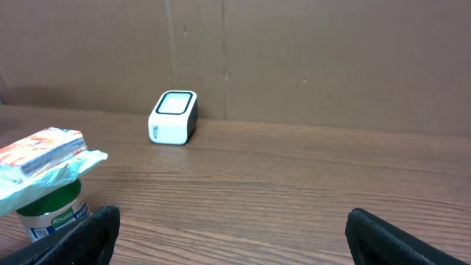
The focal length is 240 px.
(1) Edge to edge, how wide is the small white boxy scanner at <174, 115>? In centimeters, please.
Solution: Looks like 11.1 cm.
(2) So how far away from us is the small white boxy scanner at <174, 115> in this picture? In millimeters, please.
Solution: That's 520 mm.
